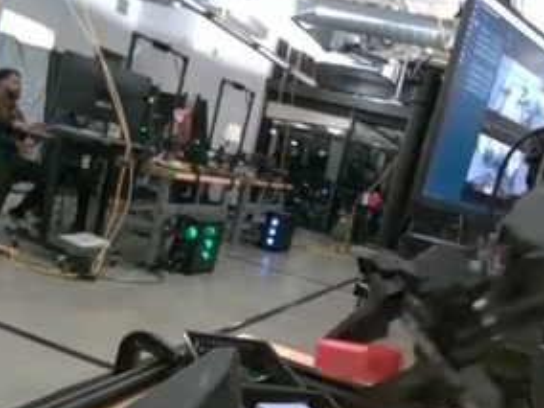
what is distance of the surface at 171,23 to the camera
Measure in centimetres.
Roughly 616.4 cm from the viewpoint.

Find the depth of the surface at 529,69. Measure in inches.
It's roughly 50.5 in from the lens.

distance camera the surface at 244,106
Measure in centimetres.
Roughly 613.8 cm.

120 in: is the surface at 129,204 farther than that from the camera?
yes

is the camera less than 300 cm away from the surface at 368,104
no

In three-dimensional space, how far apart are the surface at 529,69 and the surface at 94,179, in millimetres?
I'd say 4013 mm.

